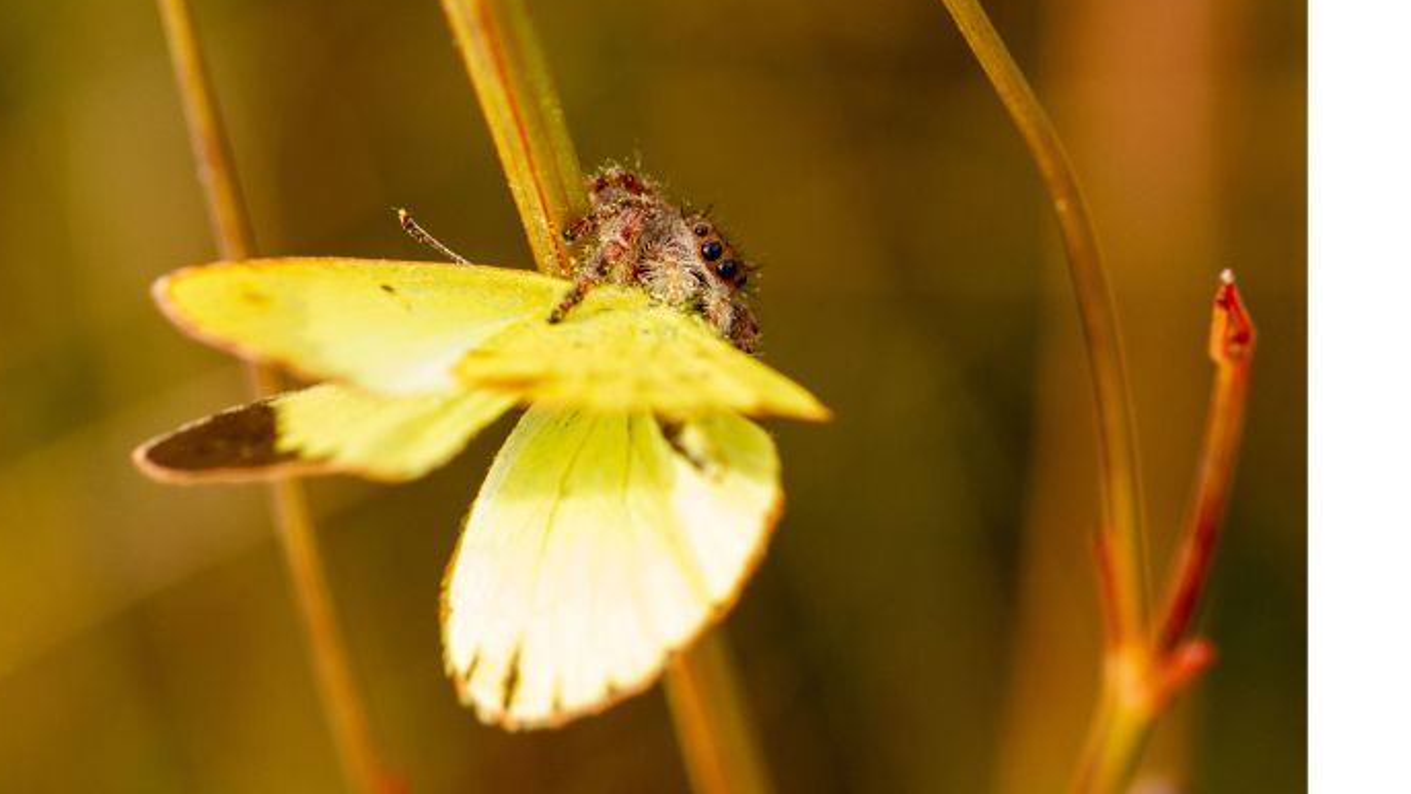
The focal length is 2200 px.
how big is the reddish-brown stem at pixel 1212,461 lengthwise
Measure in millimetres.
Around 14 mm, longest side.
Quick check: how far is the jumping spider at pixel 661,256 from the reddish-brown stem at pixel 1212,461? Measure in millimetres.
About 22 mm.
